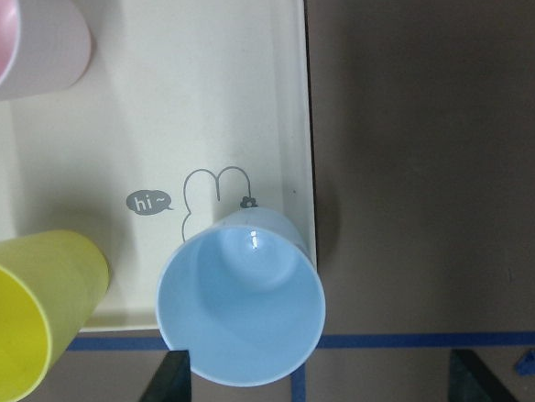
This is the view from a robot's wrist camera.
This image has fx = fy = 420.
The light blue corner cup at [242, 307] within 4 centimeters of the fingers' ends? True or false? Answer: False.
